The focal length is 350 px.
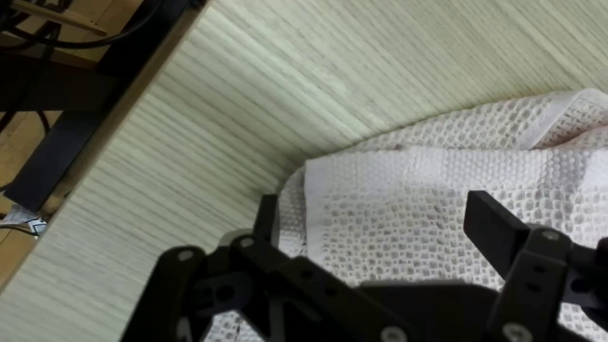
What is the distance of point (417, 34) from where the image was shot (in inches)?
6.73

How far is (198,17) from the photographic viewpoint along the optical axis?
0.150m

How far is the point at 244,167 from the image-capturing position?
0.165 m

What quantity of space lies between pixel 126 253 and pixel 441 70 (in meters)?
0.177

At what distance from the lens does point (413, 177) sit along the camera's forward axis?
0.166 m

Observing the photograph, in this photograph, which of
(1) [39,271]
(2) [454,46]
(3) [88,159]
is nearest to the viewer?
(1) [39,271]

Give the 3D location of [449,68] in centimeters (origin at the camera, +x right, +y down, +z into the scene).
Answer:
(7.3, -5.0, 17.7)

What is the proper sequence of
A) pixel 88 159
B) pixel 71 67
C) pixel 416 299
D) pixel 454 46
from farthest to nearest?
pixel 88 159, pixel 71 67, pixel 454 46, pixel 416 299

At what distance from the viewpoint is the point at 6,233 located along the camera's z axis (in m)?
0.798

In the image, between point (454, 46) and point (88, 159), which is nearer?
point (454, 46)

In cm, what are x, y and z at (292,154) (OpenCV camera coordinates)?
(-0.7, -0.6, 16.8)

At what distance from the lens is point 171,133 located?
156 mm

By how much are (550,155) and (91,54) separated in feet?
2.607

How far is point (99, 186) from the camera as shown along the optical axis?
15.3 centimetres

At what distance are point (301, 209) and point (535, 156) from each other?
11.4 centimetres

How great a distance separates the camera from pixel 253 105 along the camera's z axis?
6.34 inches

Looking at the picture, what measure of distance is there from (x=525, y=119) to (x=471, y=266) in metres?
0.076

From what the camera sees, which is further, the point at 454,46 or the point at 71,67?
the point at 71,67

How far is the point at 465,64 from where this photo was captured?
17.9 centimetres

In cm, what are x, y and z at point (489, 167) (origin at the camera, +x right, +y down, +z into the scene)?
(8.8, 0.0, 16.8)

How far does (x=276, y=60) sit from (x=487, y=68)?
4.34 inches

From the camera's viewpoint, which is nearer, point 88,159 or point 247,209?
point 247,209

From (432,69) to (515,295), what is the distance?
126 mm
